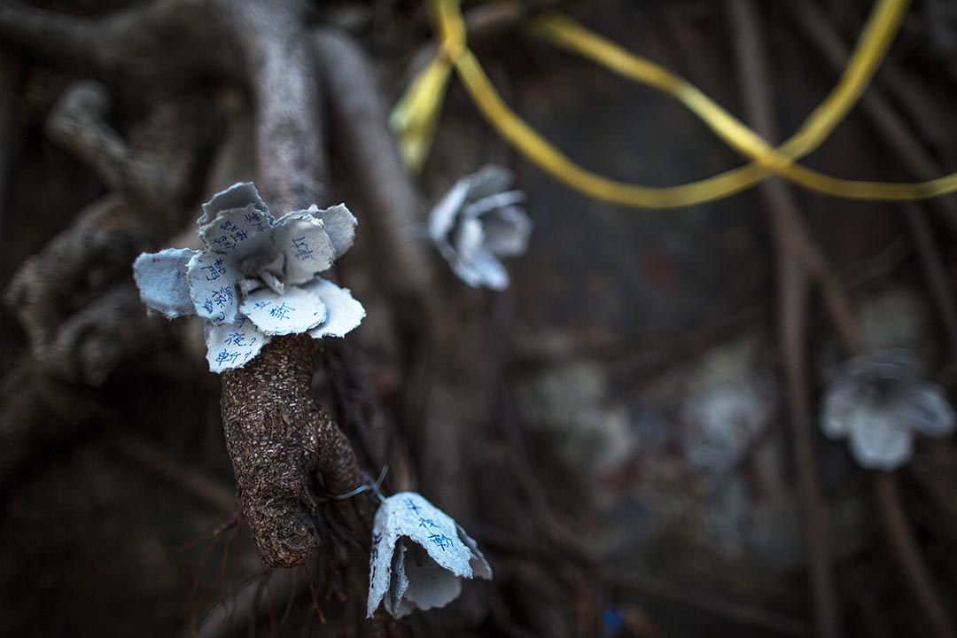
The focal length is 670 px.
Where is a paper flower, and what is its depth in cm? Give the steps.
Position in the image: (253, 276)
Edges: (141, 288), (351, 244)
Apparent size = √((351 - 141)² + (288 - 244)²) = 215 px
True size ≈ 7.5 cm
Depth = focal length × true size / apparent size = 670 × 7.5 / 215 = 23.4 cm
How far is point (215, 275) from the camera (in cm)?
23.0
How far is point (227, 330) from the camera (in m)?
0.231
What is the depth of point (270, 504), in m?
0.220
